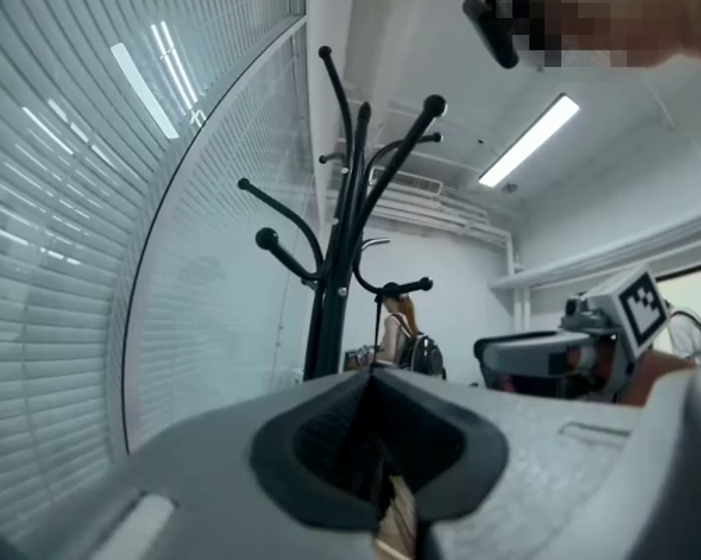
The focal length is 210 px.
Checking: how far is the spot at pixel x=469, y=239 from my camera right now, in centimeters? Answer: 339.8
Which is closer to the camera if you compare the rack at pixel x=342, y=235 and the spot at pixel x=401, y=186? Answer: rack at pixel x=342, y=235
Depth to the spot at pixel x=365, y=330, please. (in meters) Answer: 2.838
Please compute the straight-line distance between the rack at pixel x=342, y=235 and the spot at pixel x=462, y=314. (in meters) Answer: 3.364
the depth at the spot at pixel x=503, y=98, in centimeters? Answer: 148.6
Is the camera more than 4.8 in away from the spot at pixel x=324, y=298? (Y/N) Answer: Y
